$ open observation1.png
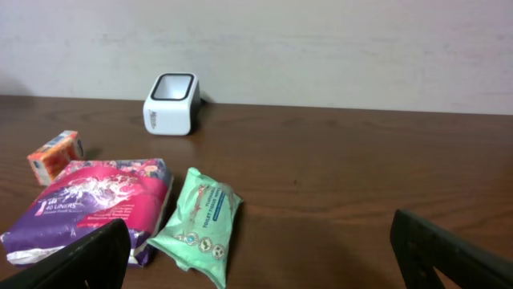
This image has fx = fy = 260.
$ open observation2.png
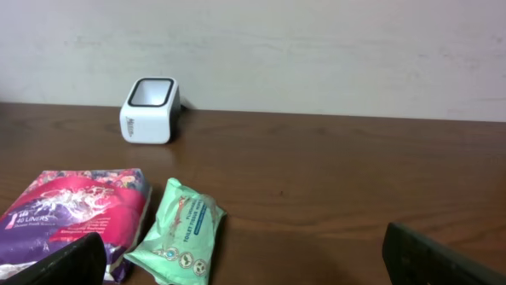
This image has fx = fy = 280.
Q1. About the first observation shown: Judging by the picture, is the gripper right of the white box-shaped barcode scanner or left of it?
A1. right

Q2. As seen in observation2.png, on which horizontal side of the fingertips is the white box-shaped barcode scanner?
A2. left

